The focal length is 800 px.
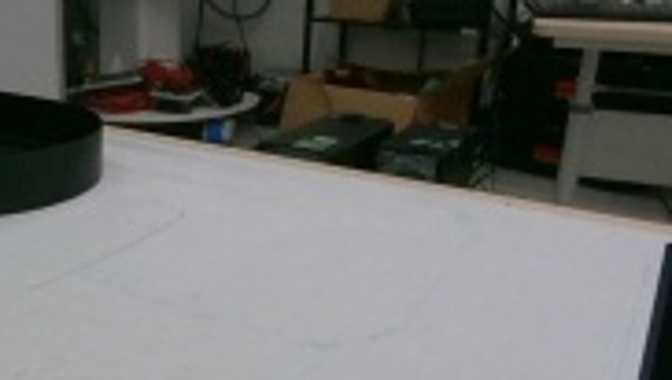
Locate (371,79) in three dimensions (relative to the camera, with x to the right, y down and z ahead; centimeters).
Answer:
(11.3, -40.6, 309.0)

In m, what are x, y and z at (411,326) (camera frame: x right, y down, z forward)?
(0.026, 0.050, 0.297)

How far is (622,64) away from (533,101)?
1.630 feet

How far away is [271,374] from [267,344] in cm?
1.9

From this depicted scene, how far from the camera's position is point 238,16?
3541 millimetres

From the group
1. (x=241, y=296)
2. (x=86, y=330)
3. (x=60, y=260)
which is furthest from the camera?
(x=60, y=260)

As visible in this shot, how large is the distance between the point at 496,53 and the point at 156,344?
8.918 feet

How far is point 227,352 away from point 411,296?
8.6 cm

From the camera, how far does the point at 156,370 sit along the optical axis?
24.9cm

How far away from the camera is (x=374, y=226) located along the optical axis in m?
0.396

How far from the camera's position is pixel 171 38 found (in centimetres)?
337.7

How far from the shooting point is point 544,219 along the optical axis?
42.3cm

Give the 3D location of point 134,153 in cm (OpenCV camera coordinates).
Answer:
(-12.7, -2.4, 49.8)

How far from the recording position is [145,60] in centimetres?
320.5

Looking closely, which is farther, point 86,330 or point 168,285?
point 168,285

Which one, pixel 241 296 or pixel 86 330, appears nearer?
pixel 86 330

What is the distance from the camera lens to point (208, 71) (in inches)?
127.33

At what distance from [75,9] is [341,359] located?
2.993m

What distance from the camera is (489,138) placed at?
283.0cm

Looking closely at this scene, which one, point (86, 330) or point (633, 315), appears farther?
point (633, 315)

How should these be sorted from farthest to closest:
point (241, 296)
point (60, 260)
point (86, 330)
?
point (60, 260) → point (241, 296) → point (86, 330)

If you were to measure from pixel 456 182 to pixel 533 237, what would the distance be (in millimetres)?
1578

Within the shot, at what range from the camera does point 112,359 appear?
0.253 meters
